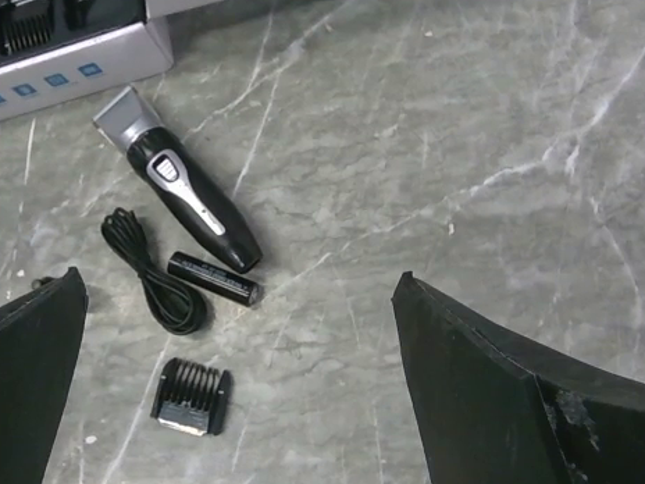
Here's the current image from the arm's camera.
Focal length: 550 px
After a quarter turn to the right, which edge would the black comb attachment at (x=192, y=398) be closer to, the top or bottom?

Top.

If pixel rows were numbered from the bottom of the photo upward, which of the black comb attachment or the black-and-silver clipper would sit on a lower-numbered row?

The black comb attachment.

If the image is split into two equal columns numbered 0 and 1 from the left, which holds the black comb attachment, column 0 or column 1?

Column 0.

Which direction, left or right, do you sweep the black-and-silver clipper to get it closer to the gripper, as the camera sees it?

Right.

